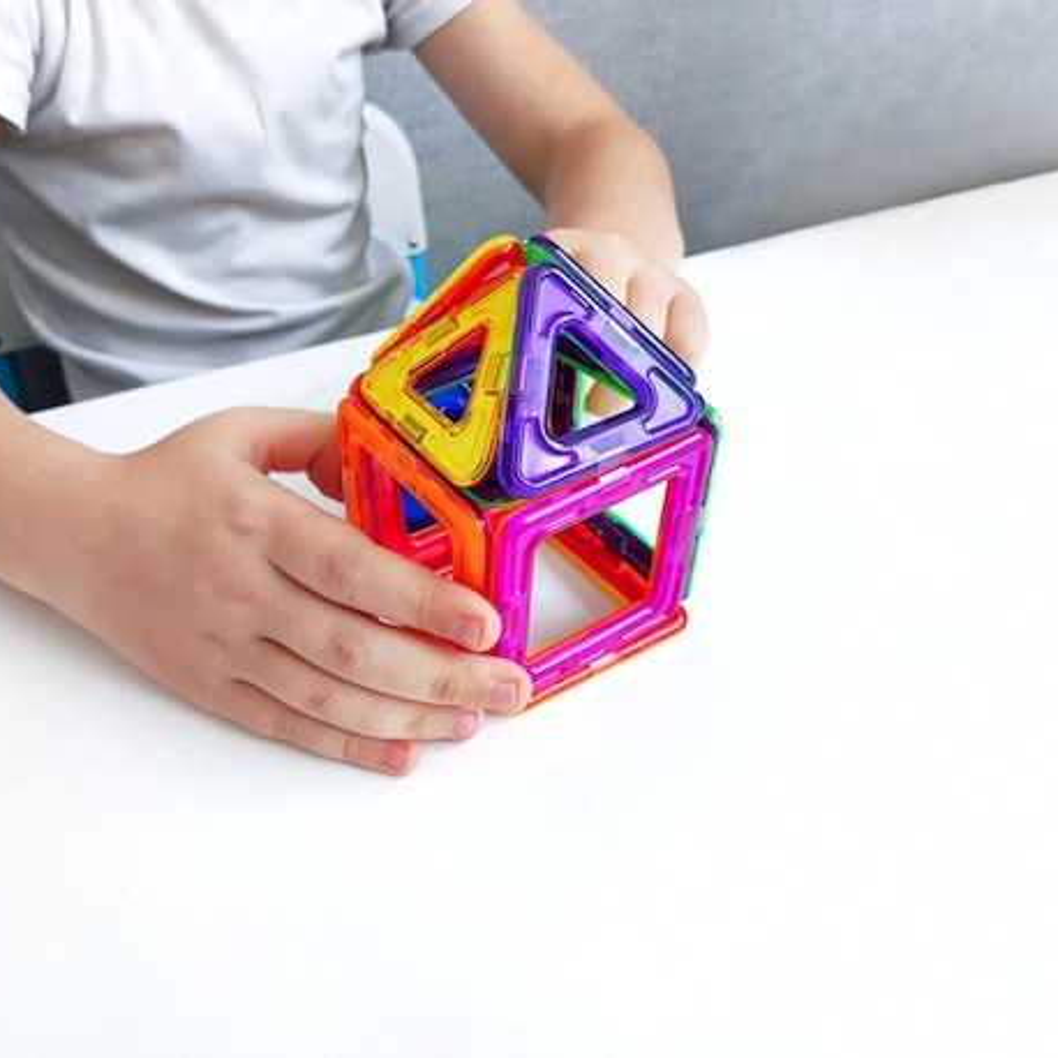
How far does the magnetic construction toy lie from the point of view of this shot, in millimetres?
514 mm
